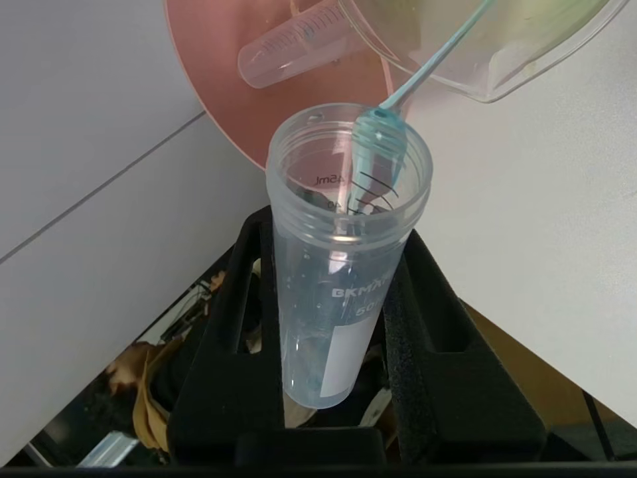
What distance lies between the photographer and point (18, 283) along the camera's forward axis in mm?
352

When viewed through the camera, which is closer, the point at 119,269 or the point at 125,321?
the point at 119,269

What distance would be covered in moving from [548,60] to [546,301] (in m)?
0.26

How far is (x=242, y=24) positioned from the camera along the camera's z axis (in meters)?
0.27

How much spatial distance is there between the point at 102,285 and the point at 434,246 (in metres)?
0.36

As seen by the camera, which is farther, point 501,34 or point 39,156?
point 39,156

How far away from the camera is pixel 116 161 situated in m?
0.37

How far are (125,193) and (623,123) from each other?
0.39 metres

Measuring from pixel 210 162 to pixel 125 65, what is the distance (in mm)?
200

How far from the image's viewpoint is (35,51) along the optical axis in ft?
0.81

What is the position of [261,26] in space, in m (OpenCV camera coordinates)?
(-0.036, -0.136, 0.269)

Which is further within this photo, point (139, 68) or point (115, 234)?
point (115, 234)

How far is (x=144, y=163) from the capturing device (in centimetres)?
40.3

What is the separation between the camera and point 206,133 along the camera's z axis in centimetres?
46.3

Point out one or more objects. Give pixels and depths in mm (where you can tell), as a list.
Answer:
- pink bowl (229, 85): 277 mm
- empty clear tube (296, 50)
- thin blue stream (435, 60)

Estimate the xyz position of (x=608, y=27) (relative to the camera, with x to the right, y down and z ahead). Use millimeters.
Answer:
(124, -91, 189)

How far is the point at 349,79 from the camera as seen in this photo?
0.27 meters

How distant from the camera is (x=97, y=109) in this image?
31.5 centimetres
